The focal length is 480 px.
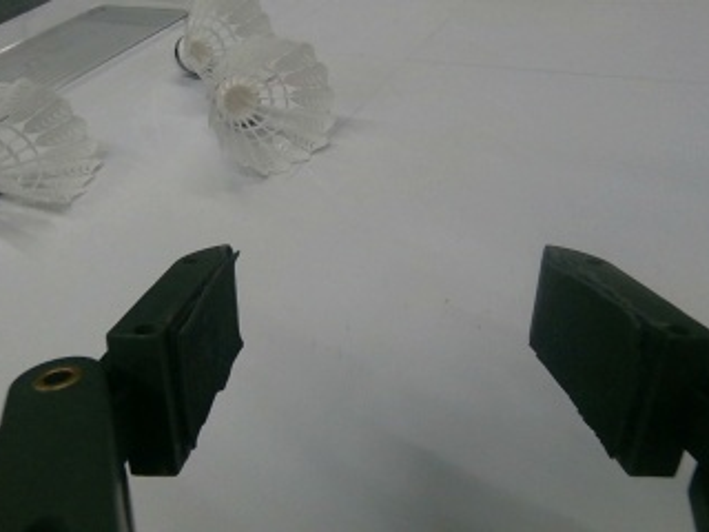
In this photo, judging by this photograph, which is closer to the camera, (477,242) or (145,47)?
(477,242)

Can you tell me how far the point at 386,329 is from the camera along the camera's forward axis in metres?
0.16

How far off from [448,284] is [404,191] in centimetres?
5.8

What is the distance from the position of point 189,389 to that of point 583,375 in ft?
0.22

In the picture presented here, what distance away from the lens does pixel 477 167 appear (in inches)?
8.67

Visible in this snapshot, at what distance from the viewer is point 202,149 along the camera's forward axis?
0.873 ft

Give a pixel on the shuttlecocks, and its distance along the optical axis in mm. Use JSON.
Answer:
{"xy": [27, 151], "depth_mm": 265}

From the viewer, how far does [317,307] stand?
0.576ft

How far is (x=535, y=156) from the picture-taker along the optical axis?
220 millimetres

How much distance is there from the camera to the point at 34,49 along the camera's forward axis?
1.424ft

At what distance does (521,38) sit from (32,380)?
327mm

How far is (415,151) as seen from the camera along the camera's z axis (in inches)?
9.26

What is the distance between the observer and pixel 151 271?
20.2 cm

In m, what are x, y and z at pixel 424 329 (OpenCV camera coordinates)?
(0.023, 0.021, 0.162)

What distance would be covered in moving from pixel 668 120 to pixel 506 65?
0.10 m

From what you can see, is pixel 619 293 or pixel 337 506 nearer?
pixel 619 293

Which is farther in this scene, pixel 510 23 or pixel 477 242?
pixel 510 23

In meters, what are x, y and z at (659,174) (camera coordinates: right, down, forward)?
(0.126, -0.038, 0.200)
